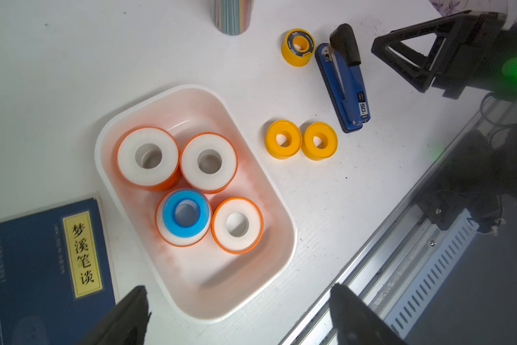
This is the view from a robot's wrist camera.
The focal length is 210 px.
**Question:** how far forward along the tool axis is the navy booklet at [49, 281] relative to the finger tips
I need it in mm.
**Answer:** approximately 109 mm

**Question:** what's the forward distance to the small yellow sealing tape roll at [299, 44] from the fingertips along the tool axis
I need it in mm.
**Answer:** approximately 370 mm

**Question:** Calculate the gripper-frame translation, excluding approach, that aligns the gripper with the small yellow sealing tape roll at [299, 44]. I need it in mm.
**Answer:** right by 94 mm, up by 110 mm

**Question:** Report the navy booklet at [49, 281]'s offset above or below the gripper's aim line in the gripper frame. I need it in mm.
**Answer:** down by 131 mm

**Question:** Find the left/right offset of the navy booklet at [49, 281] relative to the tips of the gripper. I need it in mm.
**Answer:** left by 233 mm

